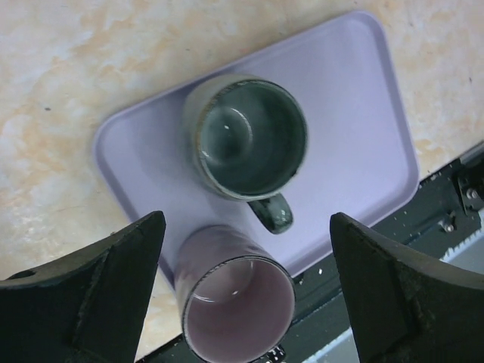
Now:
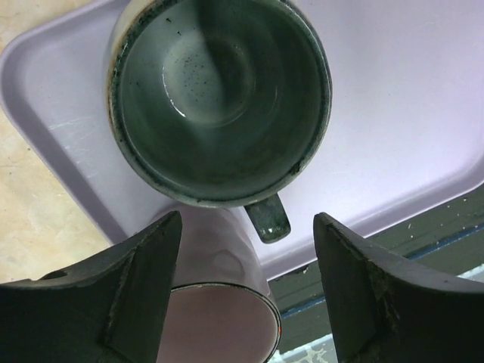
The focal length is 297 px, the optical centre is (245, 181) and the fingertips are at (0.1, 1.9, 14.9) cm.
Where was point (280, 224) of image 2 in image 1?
[287, 214]
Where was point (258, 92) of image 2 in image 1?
[256, 143]
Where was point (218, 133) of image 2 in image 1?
[232, 172]
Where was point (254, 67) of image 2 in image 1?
[252, 128]
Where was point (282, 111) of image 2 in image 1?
[275, 150]
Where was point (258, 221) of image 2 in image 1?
[271, 211]
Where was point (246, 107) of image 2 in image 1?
[249, 154]
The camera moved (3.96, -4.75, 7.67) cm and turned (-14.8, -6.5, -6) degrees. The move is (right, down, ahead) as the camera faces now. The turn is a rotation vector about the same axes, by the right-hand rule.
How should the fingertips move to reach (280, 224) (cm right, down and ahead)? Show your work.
Match in image 1: (287, 214)
Lens distortion: small
Corrected for the turn = (287, 214) rotated by (14.8, 6.5, 6) degrees = (323, 143)
Disparity in y = 143 - 224 = -81 px
Pixels from centre = 143 - 181 = -38 px
Depth = (focal length × move down - pixels from centre × move ahead) / disparity = (297 × (-4.75) - (-38) × 7.67) / (-81) = (-1410.75 - (-291.46)) / (-81) = -1119.29 / (-81) = 13.8 cm
Right of the camera = (x - centre x) × depth / focal length = (280 - 245) × 13.8 / 297 = 1.6 cm
Down from the camera = (y - centre y) × depth / focal length = (224 - 181) × 13.8 / 297 = 2.0 cm
Offset = (right, down, depth) - fingertips = (1.6, 2.0, 13.8) - (0.1, 1.9, 14.9) = (1.5, 0.1, -1.1) cm
Between the fingers? yes
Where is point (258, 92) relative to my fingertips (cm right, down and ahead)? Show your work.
Match in image 1: (256, 143)
Lens distortion: small
Corrected for the turn = (256, 143) rotated by (14.8, 6.5, 6) degrees = (301, 63)
Disparity in x = 301 - 258 = 43 px
Pixels from centre = 301 - 245 = 56 px
Depth = (focal length × move right - pixels from centre × move ahead) / disparity = (297 × 3.96 - 56 × 7.67) / 43 = (1176.12 - 429.52) / 43 = 746.6 / 43 = 17.4 cm
Right of the camera = (x - centre x) × depth / focal length = (258 - 245) × 17.4 / 297 = 0.8 cm
Down from the camera = (y - centre y) × depth / focal length = (92 - 181) × 17.4 / 297 = -5.2 cm
Offset = (right, down, depth) - fingertips = (0.8, -5.2, 17.4) - (0.1, 1.9, 14.9) = (0.7, -7.1, 2.5) cm
Between the fingers? no
